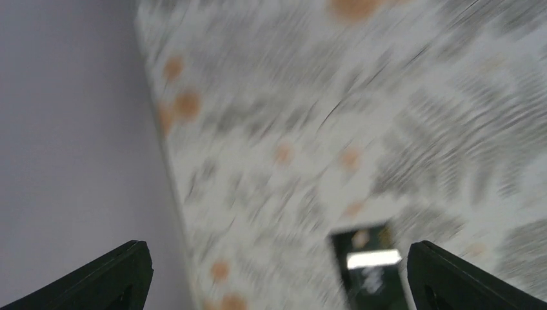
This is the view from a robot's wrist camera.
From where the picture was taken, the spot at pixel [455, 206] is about 22.0 cm away.
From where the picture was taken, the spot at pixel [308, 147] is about 24.5 cm away.
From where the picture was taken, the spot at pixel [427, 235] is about 22.7 cm away.
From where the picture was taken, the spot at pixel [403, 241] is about 23.2 cm away.
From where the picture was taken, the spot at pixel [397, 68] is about 22.2 cm away.
